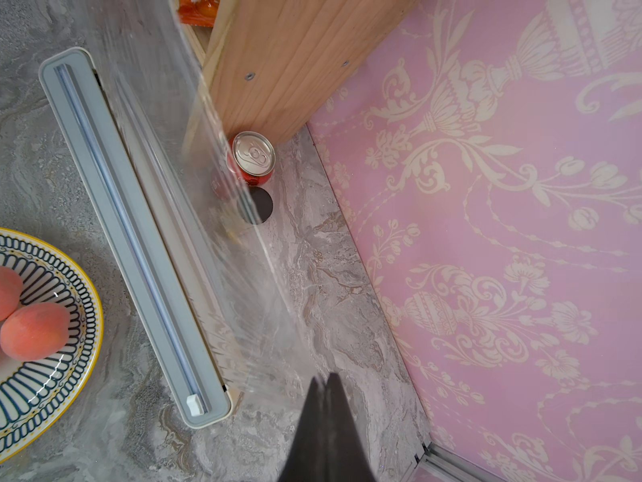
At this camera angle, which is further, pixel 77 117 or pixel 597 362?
pixel 597 362

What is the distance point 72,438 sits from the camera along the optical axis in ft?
0.955

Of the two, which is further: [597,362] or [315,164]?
[315,164]

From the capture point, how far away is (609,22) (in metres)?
0.225

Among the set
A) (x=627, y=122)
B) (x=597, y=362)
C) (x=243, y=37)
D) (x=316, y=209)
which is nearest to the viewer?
(x=243, y=37)

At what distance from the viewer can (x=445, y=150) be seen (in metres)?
0.362

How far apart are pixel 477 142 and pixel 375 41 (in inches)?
6.55

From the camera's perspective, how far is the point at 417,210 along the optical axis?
42.6 cm

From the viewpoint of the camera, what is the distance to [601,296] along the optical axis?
0.294 meters

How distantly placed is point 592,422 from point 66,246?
0.673m

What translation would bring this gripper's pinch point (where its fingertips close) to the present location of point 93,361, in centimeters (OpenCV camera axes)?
(-23.7, 6.7, 18.7)

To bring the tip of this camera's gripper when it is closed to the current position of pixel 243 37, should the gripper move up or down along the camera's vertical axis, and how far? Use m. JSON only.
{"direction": "up", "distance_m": 0.184}

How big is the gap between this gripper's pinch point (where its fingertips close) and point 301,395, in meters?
0.392

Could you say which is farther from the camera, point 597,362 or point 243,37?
point 597,362

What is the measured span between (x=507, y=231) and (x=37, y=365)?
1.793ft

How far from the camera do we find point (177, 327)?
0.292 meters

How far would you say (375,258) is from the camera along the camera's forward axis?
53.4cm

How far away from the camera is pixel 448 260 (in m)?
0.417

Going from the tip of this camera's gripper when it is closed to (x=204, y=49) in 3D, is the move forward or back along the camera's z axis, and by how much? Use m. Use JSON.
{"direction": "forward", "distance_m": 0.118}

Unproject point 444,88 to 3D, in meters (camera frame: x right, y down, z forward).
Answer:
(0.156, -0.180, 0.337)

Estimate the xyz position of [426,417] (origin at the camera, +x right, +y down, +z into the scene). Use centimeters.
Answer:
(22.8, 35.3, 58.7)

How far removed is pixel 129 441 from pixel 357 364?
34.9 centimetres

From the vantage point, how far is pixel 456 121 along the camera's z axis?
340 millimetres

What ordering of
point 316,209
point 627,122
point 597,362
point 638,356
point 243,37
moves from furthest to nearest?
1. point 316,209
2. point 597,362
3. point 638,356
4. point 627,122
5. point 243,37

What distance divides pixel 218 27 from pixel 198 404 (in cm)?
32.6

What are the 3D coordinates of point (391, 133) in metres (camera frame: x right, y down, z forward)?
(0.109, -0.155, 0.414)

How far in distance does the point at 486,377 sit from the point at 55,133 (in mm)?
681
